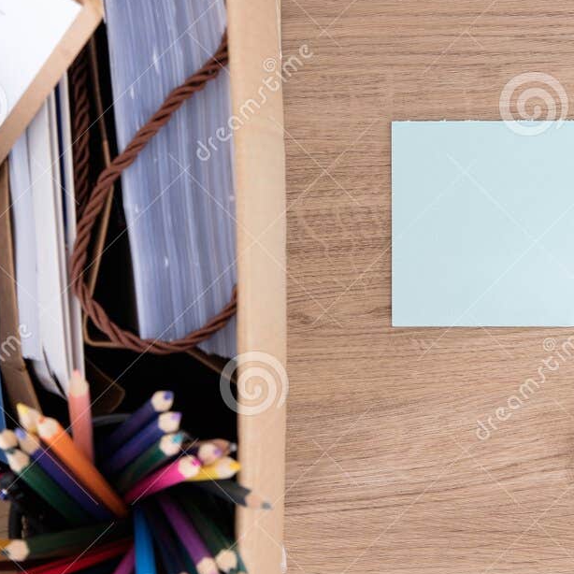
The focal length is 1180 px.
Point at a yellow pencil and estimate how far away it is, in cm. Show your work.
Location: (72, 457)
Endpoints: (21, 405), (124, 514)
Size in pixels = √((124 - 21)² + (514 - 405)²) = 150 px
True size ≈ 6.3 cm
Distance = focal length × true size / size in pixels = 1180 × 6.3 / 150 = 49.6 cm
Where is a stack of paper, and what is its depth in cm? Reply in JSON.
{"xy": [47, 136], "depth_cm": 52.9}
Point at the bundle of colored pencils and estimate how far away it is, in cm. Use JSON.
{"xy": [109, 557], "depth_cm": 52.3}
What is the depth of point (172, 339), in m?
0.546
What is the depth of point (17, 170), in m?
0.538
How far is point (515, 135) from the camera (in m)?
0.678
